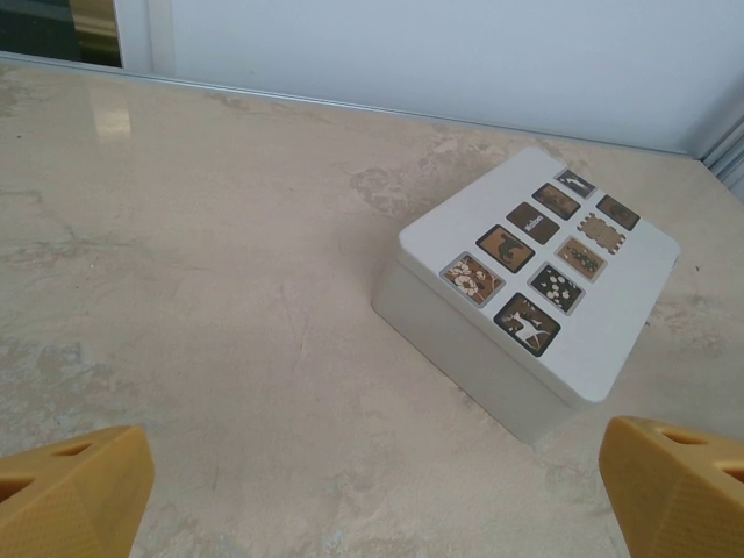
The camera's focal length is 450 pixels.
Does a 10 inches opening suffice to grasp the white box across its width? Return a boolean. -> True
What is the true 3D distance from the beige marbled table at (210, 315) to the white box at (529, 292)? No need to be exact. Reply in plain English. -> Measured point to point, the beige marbled table and the white box are 9 inches apart.
